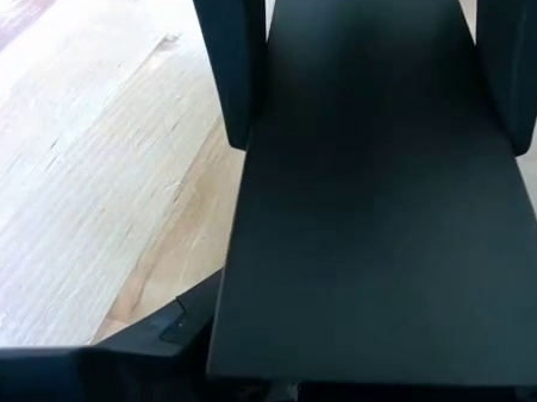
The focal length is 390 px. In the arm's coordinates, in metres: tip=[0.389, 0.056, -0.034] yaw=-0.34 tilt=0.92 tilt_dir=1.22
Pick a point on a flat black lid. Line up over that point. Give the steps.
Flat black lid: at (388, 223)
Spot straight below the gripper: (355, 268)
Offset right in the image ~ 0.001 m
Offset up in the image ~ -0.010 m (measured parallel to the ground, though from here the point appears above the landing spot)
Image right, in the arm's axes = (cos(yaw), sin(yaw)) = (cos(-0.34), sin(-0.34)) = (0.943, -0.333)
Image up, in the arm's axes = (-sin(yaw), cos(yaw)) = (0.333, 0.943)
Move = offset right * image right + offset up * image up = 0.001 * (0.943, -0.333) + (-0.010) * (0.333, 0.943) = (-0.002, -0.010) m
Goal = tip + move = (0.389, 0.056) + (-0.002, -0.010) = (0.387, 0.046) m
Length of the move = sqrt((-0.002)**2 + (-0.010)**2) = 0.010 m
Lined up before the move (within 0.02 m)? 0.010 < 0.02, so yes
